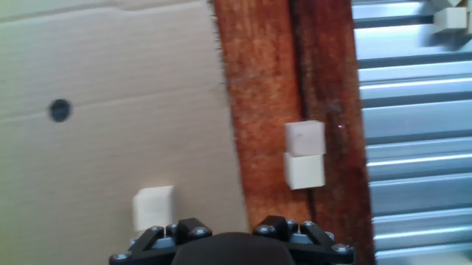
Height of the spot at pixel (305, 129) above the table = 3.0 centimetres
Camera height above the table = 33.3 centimetres
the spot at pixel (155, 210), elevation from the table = 4.0 centimetres
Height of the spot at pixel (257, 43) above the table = 0.0 centimetres
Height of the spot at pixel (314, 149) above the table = 3.0 centimetres
